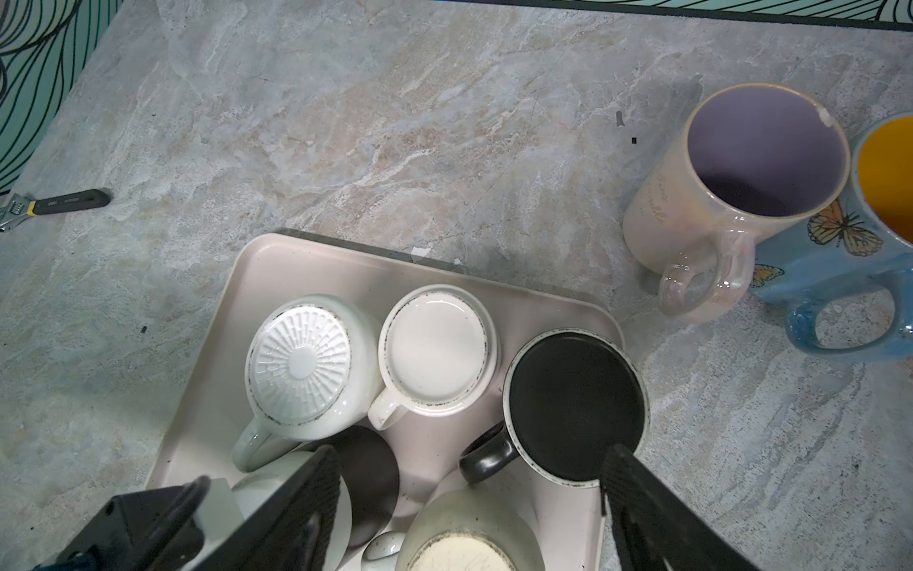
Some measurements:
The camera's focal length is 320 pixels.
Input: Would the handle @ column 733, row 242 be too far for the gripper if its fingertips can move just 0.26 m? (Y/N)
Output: N.
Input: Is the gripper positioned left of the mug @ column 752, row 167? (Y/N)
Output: Y.
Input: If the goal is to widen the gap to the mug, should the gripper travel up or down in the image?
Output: Down.
